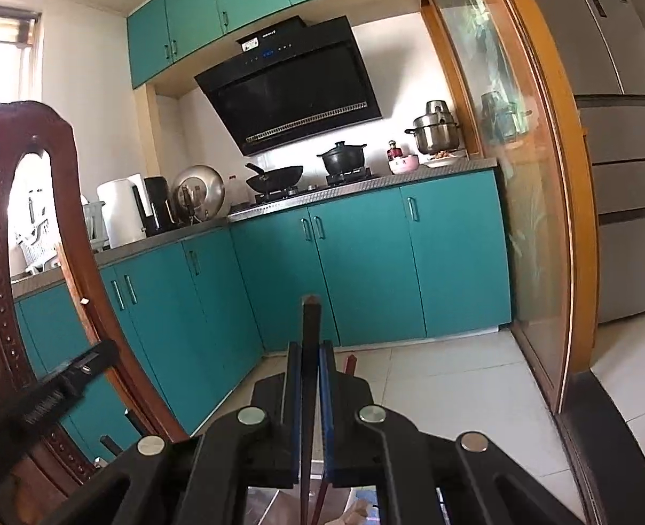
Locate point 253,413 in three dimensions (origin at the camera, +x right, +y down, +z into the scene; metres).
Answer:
(-0.018, 0.040, 0.080)

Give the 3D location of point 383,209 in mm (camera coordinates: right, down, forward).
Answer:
(262, -225, 1379)

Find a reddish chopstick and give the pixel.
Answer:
(348, 365)

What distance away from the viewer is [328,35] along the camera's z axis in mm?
1362

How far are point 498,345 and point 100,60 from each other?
2.656 m

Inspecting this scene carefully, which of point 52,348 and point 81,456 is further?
point 52,348

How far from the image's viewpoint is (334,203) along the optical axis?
1425 millimetres

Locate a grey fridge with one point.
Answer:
(631, 177)

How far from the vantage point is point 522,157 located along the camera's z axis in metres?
0.907

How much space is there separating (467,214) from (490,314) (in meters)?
0.479

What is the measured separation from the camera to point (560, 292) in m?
0.765

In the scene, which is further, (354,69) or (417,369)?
(354,69)

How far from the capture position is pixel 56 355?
0.636 meters

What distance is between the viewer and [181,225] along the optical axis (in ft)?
4.770

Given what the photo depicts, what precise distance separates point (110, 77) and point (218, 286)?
1481 mm

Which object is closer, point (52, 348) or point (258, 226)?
point (52, 348)

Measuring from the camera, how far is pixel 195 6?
4.594 ft

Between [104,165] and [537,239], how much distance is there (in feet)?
6.505

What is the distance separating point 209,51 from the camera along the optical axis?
154.4cm
